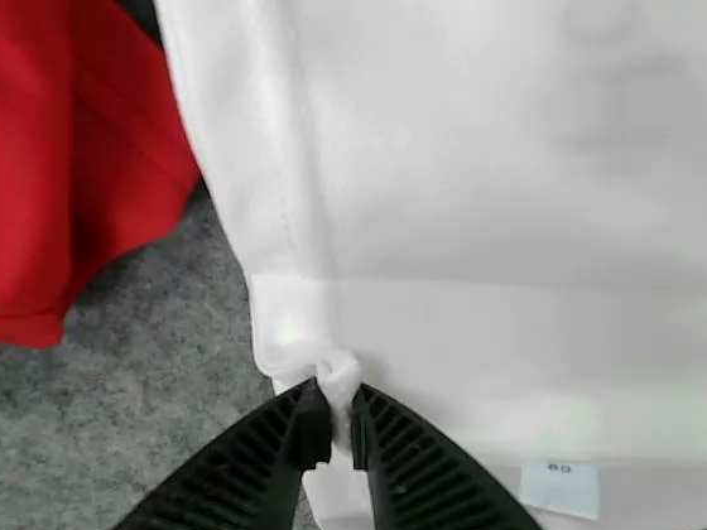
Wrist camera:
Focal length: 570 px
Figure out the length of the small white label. 0.7 in
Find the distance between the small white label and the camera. 5.3 in
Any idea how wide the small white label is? 0.5 in
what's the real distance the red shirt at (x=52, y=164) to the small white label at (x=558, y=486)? 4.9 in
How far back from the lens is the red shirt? 3.7 in
